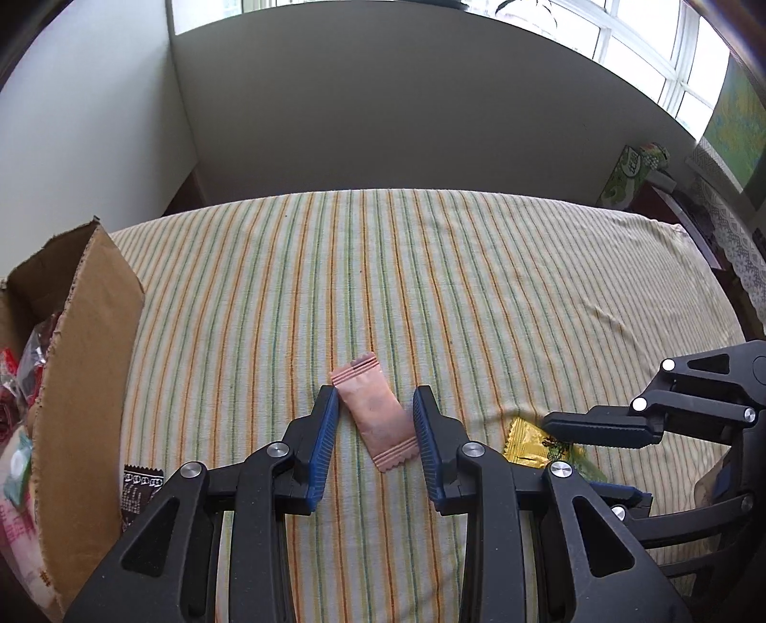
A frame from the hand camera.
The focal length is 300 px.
(1) If a tool sweeps the yellow packet @ 529,441 leftward in the camera image, does the yellow packet @ 529,441 get closer to the pink snack packet @ 376,411?
Solution: Yes.
(2) Suppose each object is pasted where the other one was. Is the yellow packet @ 529,441 now to the left or right of the pink snack packet @ 376,411?
Solution: Left.
